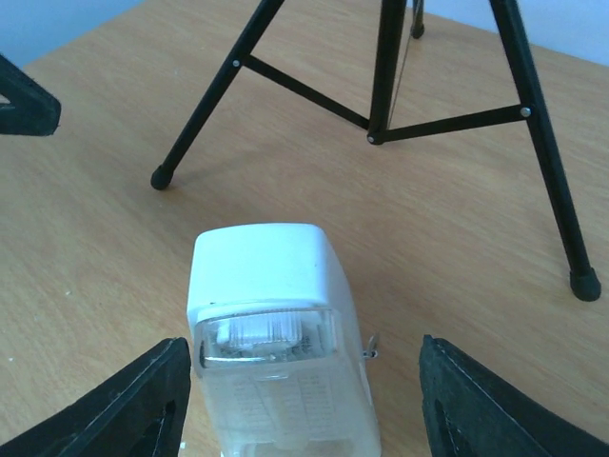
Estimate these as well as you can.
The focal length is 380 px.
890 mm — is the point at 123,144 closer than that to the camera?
yes

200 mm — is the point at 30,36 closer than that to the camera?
no

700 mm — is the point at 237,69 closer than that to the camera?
yes

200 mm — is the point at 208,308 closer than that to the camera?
yes

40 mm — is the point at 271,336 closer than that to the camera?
no

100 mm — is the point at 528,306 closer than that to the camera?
no

